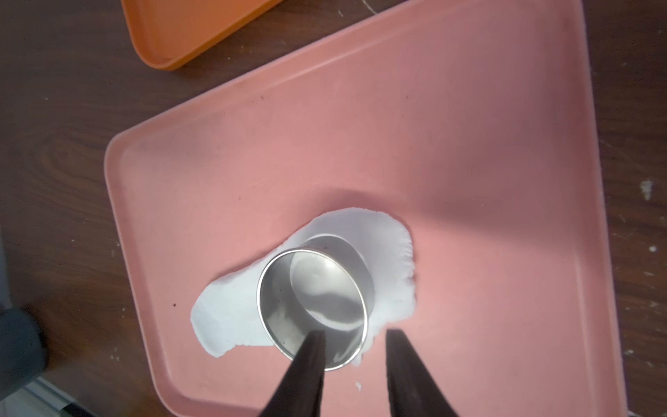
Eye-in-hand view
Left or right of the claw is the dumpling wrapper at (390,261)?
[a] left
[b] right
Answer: b
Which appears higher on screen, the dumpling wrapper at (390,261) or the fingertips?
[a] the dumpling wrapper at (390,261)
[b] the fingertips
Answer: a
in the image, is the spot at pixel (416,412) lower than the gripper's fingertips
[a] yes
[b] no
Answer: a
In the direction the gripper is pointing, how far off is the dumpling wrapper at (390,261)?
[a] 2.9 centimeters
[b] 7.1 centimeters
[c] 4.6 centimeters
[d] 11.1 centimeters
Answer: b
